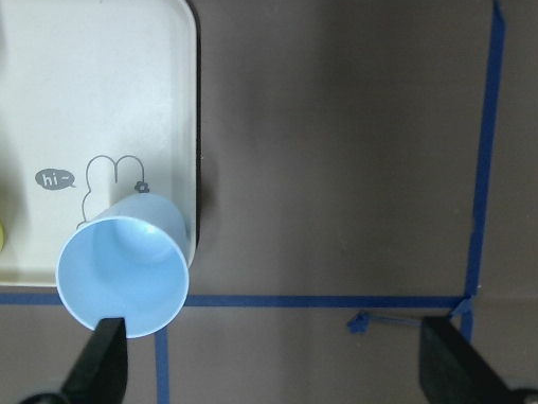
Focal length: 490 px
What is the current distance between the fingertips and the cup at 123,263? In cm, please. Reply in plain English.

The distance separating the cup at 123,263 from the fingertips is 22cm.

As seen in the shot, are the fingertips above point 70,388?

Yes.

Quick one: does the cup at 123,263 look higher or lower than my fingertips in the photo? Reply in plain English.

The cup at 123,263 is higher in the photo.

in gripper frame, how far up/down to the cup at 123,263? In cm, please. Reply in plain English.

The gripper's vertical error to the cup at 123,263, expressed in its own frame, is 4cm down.

